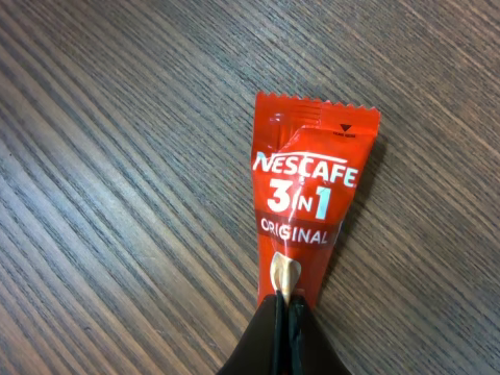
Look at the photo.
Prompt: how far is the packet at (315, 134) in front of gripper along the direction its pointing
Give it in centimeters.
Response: Roughly 2.3 centimeters.

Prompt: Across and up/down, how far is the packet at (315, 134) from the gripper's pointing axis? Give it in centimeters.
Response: 0.9 centimeters right, then 4.4 centimeters up.

